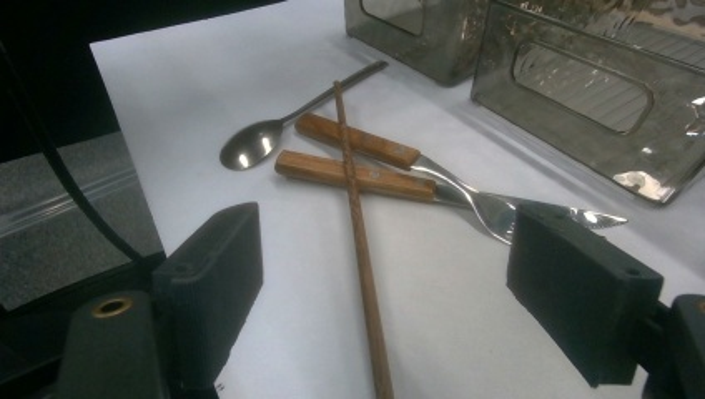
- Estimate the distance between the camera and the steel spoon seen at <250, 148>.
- around 9.9 inches
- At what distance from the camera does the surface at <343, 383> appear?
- around 5.8 inches
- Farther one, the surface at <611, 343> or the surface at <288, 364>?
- the surface at <288, 364>
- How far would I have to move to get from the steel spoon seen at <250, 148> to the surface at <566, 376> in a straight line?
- around 8.6 inches
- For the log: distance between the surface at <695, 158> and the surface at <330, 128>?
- around 7.9 inches
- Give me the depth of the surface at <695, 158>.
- around 7.1 inches
